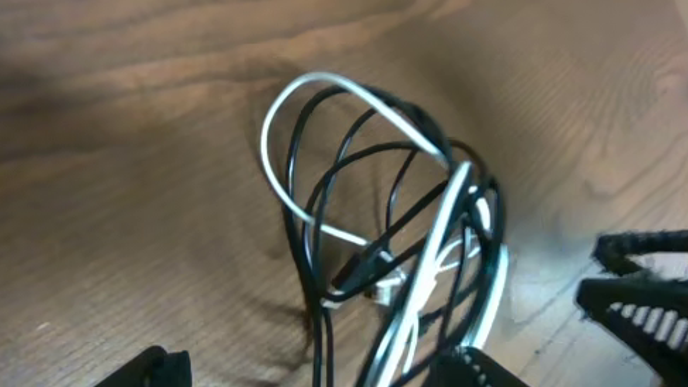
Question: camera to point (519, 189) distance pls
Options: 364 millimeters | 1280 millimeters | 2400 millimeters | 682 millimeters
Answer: 364 millimeters

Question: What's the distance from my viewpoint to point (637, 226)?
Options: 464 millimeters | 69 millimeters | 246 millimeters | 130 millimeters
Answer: 464 millimeters

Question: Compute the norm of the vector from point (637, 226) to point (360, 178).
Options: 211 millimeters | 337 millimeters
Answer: 337 millimeters

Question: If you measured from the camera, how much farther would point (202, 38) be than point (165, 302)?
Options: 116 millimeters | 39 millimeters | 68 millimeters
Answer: 39 millimeters

